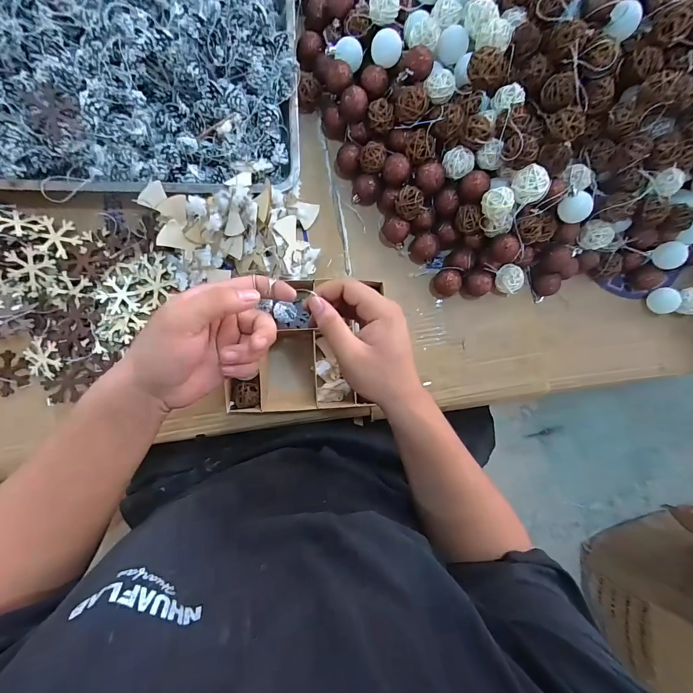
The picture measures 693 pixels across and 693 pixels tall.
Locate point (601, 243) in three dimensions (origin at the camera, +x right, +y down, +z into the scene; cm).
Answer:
(35.5, -14.3, 49.3)

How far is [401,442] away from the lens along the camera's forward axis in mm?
361

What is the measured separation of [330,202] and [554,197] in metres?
0.29

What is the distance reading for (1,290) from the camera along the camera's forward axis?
449mm

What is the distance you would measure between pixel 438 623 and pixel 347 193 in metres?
0.50

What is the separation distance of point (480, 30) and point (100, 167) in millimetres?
494

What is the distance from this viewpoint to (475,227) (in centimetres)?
46.6

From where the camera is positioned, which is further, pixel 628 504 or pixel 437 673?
pixel 628 504

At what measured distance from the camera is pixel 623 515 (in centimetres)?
123.4

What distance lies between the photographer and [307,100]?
0.50 metres

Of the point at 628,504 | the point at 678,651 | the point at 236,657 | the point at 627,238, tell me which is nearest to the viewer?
the point at 236,657

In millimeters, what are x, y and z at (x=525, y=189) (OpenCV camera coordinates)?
(221, -193, 437)

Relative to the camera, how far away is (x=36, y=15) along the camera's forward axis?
36.8 centimetres

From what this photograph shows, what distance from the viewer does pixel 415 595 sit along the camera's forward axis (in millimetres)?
246

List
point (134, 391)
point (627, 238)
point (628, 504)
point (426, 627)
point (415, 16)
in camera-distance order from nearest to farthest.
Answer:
point (426, 627), point (134, 391), point (415, 16), point (627, 238), point (628, 504)

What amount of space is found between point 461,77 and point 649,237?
1.090 ft

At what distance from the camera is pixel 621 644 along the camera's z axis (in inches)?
42.13

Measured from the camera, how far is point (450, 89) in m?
0.44

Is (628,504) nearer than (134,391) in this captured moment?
No

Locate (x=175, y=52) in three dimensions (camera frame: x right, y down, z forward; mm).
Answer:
(-208, -357, 431)

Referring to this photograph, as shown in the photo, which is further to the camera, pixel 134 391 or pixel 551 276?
pixel 551 276

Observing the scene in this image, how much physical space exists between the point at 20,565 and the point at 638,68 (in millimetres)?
767

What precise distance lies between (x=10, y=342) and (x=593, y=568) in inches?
64.14
